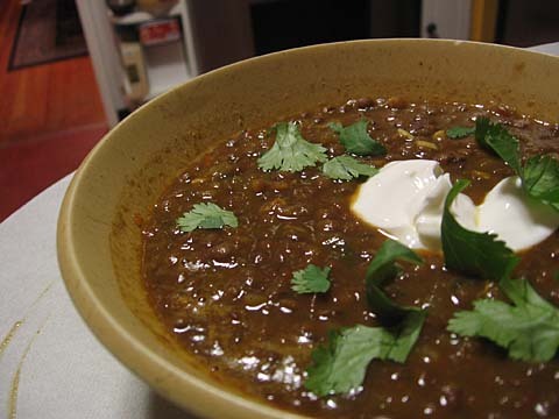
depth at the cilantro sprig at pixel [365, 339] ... 27 cm
